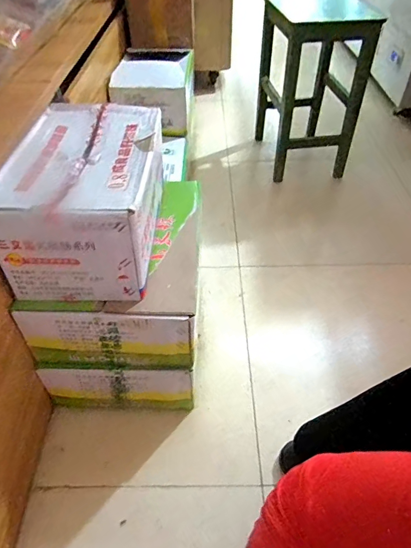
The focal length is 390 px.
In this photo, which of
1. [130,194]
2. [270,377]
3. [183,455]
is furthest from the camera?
[270,377]

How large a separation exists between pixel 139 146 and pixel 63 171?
13.0 cm

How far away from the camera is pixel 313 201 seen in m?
1.43

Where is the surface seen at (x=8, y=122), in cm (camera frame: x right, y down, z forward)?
(-36.3, -27.4, 75.8)

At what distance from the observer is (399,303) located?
1.01 m

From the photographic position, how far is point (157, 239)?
76.8 centimetres

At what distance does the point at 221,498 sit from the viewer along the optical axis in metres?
0.67

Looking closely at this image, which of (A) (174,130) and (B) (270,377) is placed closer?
(B) (270,377)

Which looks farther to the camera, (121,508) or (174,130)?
(174,130)

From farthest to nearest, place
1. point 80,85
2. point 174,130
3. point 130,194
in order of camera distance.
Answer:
point 174,130, point 80,85, point 130,194

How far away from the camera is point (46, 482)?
0.67m

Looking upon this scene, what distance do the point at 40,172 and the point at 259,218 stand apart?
1.01 meters

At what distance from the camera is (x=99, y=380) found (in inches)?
28.66

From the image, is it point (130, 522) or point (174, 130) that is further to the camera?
point (174, 130)

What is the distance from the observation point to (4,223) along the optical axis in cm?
53.7

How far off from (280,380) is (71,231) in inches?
21.05

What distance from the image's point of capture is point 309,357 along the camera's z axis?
0.87 m

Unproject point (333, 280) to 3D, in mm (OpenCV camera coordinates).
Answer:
(340, 22, 1062)

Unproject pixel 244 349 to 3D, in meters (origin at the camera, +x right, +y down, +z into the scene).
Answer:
(0.089, 0.177, 0.902)

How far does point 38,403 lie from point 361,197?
113.2 cm

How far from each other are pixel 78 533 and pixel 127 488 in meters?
0.10

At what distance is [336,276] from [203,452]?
594 mm

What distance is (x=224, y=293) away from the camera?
3.379 feet
